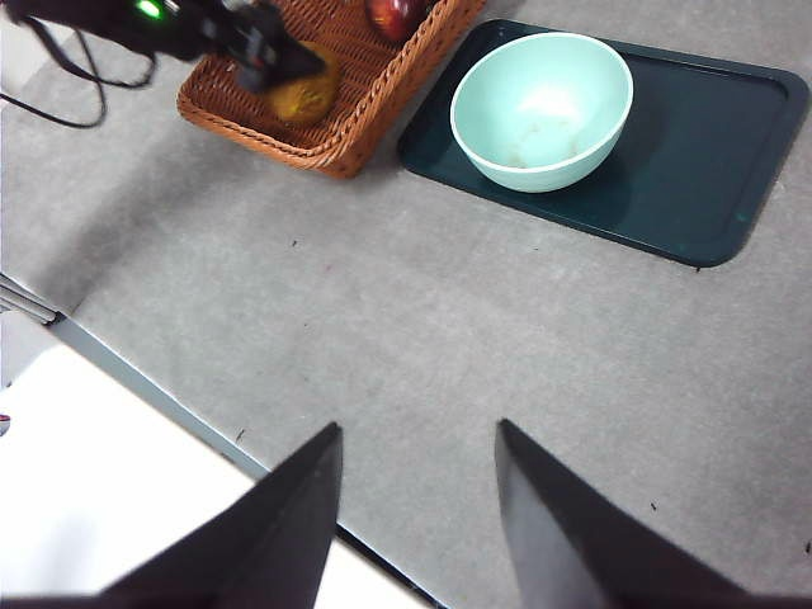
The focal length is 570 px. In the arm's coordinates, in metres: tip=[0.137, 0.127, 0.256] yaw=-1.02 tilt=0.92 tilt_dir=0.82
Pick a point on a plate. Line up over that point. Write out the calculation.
Plate: at (711, 166)
Spot straight below the gripper: (556, 551)
Offset right in the picture ≈ 0.130 m
Offset up in the picture ≈ 0.237 m
Picture right, in the arm's axes = (cos(yaw), sin(yaw)) = (cos(-1.02), sin(-1.02)) = (0.523, -0.852)
Picture up, in the arm's axes = (-sin(yaw), cos(yaw)) = (0.852, 0.523)
Move = offset right × picture right + offset up × picture up = 0.130 × (0.523, -0.852) + 0.237 × (0.852, 0.523) = (0.270, 0.013) m
New position = tip + move = (0.137, 0.127) + (0.270, 0.013) = (0.407, 0.140) m
Length of the move = √(0.270² + 0.013²) = 0.270 m
Lined up before moving (within 0.02 m)? 0.270 ≥ 0.02, so no
